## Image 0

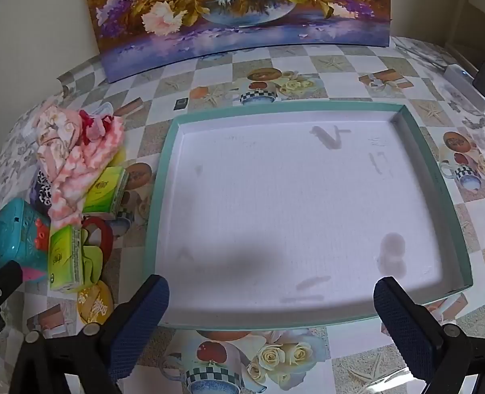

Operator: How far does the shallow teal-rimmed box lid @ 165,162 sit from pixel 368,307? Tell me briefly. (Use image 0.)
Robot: Looks like 246 mm.
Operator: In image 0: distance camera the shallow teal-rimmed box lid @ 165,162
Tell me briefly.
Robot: Depth: 258 mm.
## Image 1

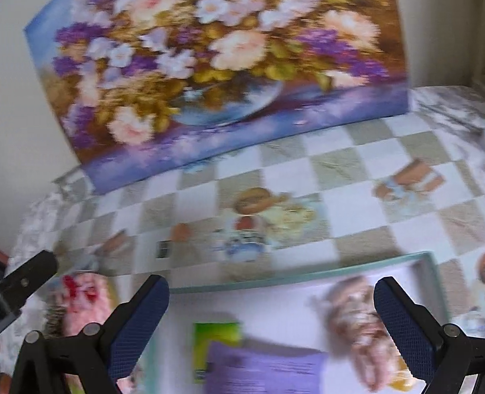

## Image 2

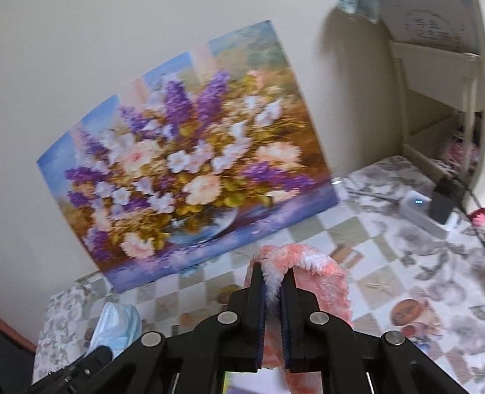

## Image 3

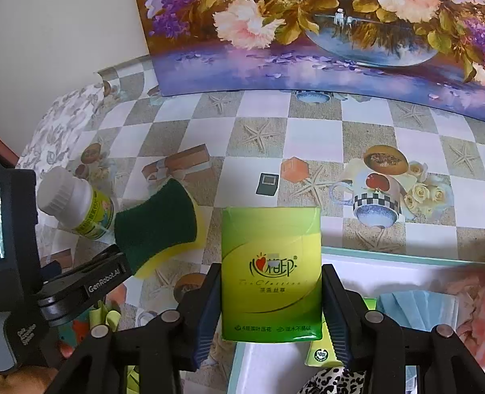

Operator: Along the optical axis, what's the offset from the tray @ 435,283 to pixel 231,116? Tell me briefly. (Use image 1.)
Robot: 183 mm, approximately.
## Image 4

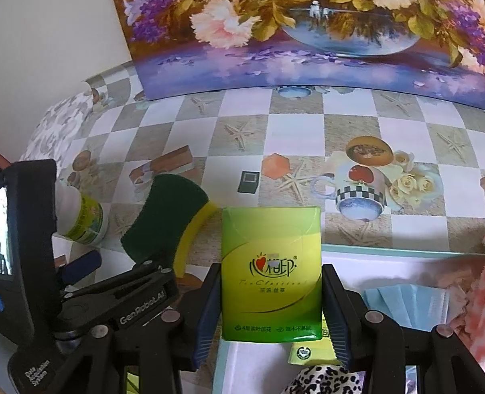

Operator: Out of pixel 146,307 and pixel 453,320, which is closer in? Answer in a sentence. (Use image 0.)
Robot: Pixel 146,307 is closer.
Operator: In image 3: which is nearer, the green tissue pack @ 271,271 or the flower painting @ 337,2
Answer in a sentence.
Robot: The closer one is the green tissue pack.
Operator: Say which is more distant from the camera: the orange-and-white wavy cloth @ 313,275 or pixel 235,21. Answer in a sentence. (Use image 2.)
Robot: Pixel 235,21 is deeper.
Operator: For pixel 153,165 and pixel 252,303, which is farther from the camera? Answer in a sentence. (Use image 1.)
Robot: The farther one is pixel 153,165.
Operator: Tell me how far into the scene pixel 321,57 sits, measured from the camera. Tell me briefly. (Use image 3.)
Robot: Looks like 262 mm.
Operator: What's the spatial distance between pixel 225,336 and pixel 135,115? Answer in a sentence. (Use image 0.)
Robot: The distance is about 341 mm.
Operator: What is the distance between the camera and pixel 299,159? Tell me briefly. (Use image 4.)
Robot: 254 mm.
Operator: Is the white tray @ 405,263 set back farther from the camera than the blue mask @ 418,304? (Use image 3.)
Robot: Yes
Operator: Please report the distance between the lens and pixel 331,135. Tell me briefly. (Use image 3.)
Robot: 266 mm.
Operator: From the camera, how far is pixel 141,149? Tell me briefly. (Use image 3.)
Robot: Roughly 327 mm.
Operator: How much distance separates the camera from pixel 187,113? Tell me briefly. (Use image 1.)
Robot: Close to 347 mm.
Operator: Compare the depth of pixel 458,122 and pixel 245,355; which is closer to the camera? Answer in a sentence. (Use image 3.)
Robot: I'd say pixel 245,355.
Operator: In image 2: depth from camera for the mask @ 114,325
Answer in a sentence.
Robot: Its depth is about 186 mm.
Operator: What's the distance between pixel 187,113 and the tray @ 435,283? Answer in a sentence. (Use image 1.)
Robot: They're about 375 mm apart.
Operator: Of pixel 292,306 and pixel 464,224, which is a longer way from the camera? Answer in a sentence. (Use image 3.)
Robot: My answer is pixel 464,224.
